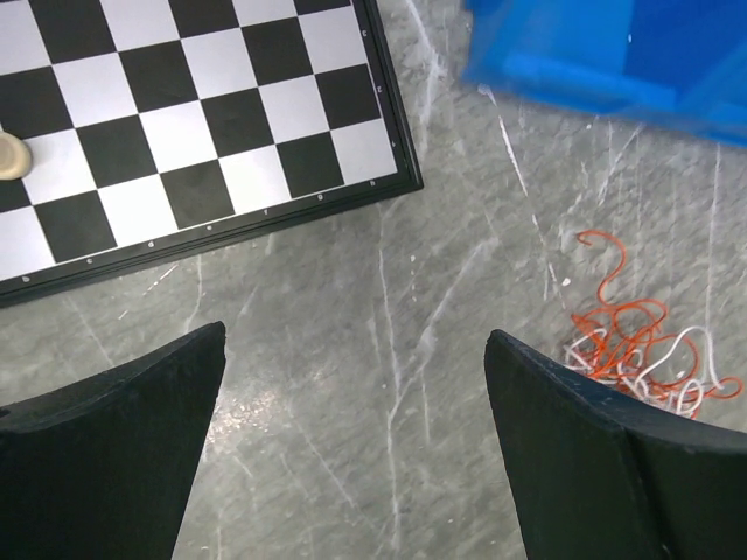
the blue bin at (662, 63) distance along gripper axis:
24 centimetres
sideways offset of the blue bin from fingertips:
right: 20 centimetres
